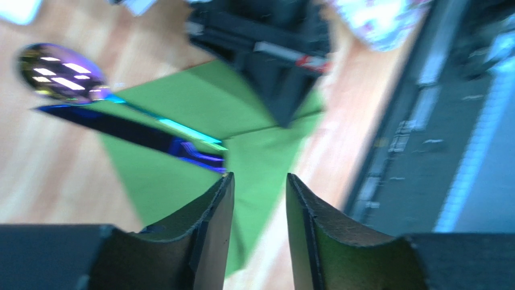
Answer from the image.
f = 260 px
1. Before grasping the thin green square paper napkin near (202, 97), should you move the gripper right?
no
2. Before grasping the iridescent metal spoon near (63, 75), should you move the gripper right?
no
3. How far ahead of the fingertips is the thin green square paper napkin near (202, 97), measured along the gripper's pointing direction? Report lengths in cm.
around 10.8 cm
